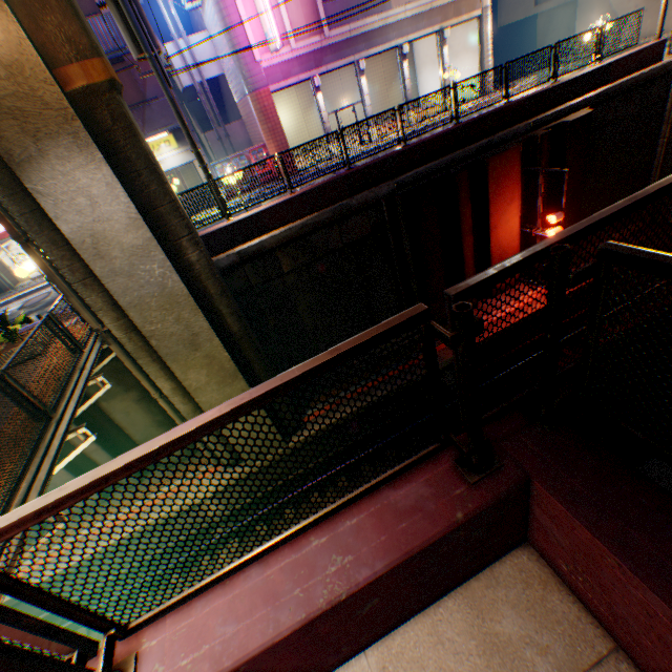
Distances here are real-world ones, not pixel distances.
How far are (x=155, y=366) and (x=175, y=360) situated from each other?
2.52 ft

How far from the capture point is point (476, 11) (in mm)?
20203

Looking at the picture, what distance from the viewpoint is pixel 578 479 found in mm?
2008

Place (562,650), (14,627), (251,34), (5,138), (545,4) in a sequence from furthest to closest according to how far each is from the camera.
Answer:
(545,4) → (251,34) → (5,138) → (562,650) → (14,627)

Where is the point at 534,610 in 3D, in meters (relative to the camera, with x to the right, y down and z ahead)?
(1.37, 1.89, 2.32)

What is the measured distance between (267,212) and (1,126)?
6269 mm

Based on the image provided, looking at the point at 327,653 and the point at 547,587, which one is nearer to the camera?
the point at 327,653

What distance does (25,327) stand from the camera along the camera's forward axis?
39.8 ft

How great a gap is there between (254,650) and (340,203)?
11.8 m

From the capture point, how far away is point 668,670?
1734 millimetres

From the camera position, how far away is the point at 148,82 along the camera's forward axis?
51.5 feet

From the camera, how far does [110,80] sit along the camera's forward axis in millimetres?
6547

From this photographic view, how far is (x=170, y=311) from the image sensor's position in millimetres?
8500

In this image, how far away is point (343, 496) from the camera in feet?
7.30

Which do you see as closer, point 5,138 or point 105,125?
point 5,138

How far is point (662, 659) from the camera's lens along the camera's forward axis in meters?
1.74

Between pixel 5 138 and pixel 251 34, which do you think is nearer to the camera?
pixel 5 138

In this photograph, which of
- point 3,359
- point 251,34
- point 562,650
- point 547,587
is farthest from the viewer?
point 251,34

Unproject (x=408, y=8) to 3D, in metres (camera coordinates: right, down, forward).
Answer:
(4.06, -18.21, 18.70)

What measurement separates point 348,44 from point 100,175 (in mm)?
18285

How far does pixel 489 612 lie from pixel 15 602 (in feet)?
51.2

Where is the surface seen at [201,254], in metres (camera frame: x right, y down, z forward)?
(-3.45, -2.08, 8.59)

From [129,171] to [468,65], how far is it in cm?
2521
